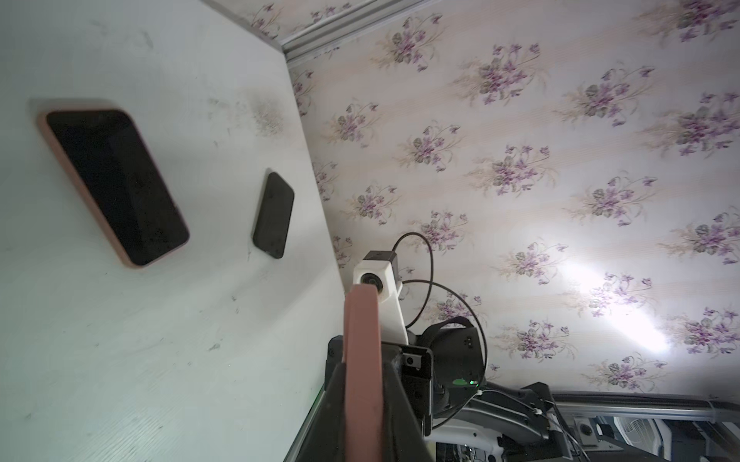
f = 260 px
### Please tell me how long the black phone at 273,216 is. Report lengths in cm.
15.2 cm

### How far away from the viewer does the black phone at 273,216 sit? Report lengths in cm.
49.0 cm

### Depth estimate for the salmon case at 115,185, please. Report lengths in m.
0.263 m

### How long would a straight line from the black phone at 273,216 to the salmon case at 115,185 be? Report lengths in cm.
24.2 cm

